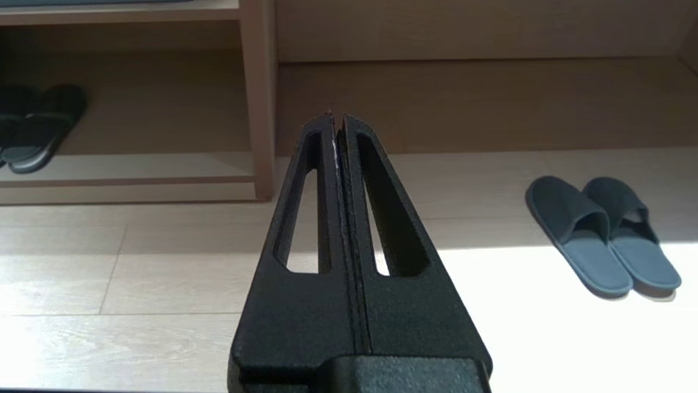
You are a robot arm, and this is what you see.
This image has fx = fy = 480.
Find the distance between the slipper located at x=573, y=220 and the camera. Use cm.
Roughly 88 cm from the viewpoint.

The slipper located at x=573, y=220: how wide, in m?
My estimate is 0.10 m.

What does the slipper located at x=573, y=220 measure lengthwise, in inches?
Around 10 in long.

